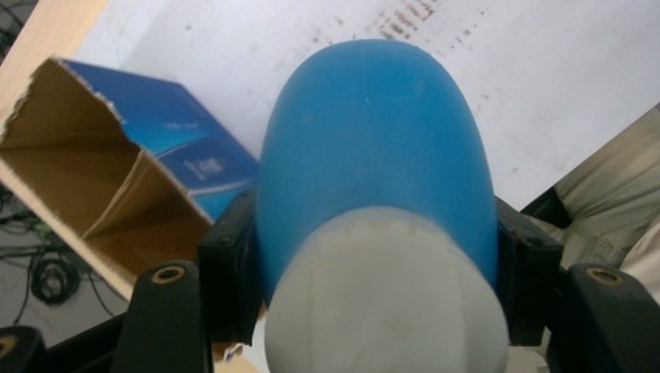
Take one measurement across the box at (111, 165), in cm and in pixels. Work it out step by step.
Physical size ≈ 19.1 cm
Opposite edges: (53, 224), (186, 91)
Size in pixels = sqrt((186 - 53)^2 + (224 - 91)^2) = 188 px
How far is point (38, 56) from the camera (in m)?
0.438
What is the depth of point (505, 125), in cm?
35.8
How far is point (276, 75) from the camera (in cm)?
38.0
